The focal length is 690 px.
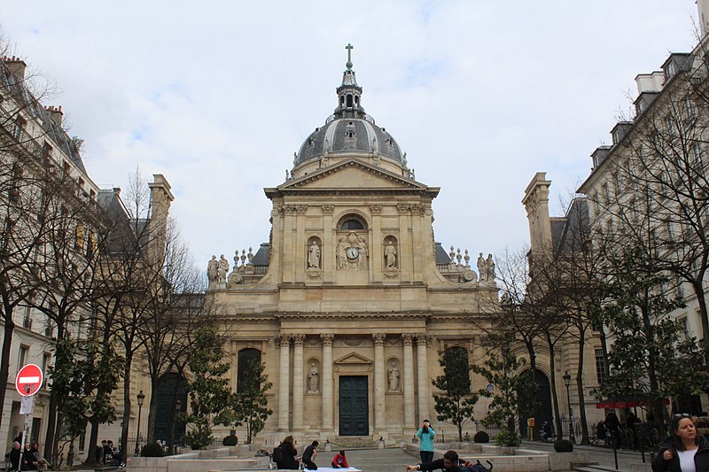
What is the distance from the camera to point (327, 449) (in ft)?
137

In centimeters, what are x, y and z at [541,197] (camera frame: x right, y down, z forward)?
(1501, -312, 5547)

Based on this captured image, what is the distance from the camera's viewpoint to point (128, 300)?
1368 inches

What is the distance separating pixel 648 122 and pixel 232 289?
34.6 meters

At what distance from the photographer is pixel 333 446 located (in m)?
43.8

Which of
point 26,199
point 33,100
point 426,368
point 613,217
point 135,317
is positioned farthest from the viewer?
point 426,368

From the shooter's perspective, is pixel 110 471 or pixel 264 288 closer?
pixel 110 471

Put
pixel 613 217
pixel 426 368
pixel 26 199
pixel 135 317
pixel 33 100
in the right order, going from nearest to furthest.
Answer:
pixel 33 100
pixel 26 199
pixel 135 317
pixel 613 217
pixel 426 368

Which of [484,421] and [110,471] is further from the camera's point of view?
[484,421]

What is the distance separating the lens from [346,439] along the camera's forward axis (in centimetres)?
4541

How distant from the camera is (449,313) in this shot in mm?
49375

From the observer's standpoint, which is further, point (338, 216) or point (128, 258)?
point (338, 216)

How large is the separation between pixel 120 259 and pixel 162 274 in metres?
6.36

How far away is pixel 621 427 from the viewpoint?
3275cm

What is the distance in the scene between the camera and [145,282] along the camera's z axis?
29.8m

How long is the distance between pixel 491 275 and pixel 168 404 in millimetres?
25280

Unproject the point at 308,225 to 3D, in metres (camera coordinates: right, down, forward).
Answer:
(-3.37, -0.78, 51.12)

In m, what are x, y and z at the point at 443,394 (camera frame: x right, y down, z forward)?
(5.52, 9.82, 42.91)

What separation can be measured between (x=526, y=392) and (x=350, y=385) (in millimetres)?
19675

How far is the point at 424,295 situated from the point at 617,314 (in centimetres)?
2971

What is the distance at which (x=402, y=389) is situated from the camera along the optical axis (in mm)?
48188

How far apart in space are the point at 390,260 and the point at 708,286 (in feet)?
78.2

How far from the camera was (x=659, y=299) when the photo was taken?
66.5ft
